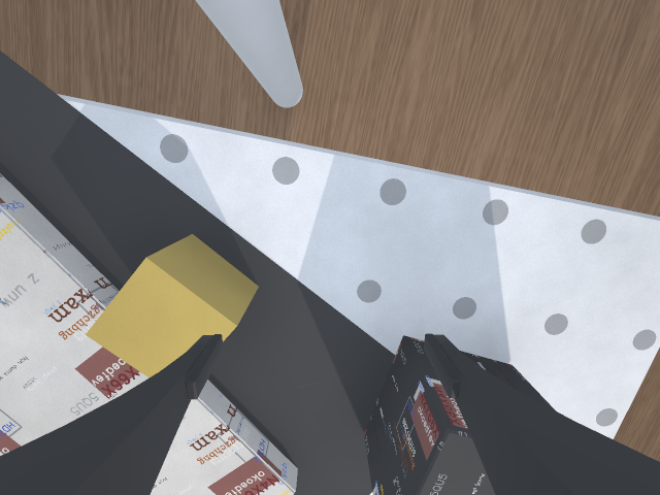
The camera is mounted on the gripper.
[INFO] end-effector offset to the box at pixel <427, 429>: right 4.0 cm, down 4.9 cm and forward 1.4 cm
[INFO] gripper tip distance to the cube at pixel <172, 305>: 6.5 cm
[INFO] depth at the book: 16.0 cm
[INFO] axial distance tip to pixel <146, 367>: 2.7 cm
[INFO] measured fingertip distance to pixel <99, 123>: 14.3 cm
[INFO] side shift to align with the book: left 11.9 cm
[INFO] Up/down to aim the fingers at the book (camera frame): down
[INFO] Cam-frame TCP up/down to face pixel <146, 367>: down
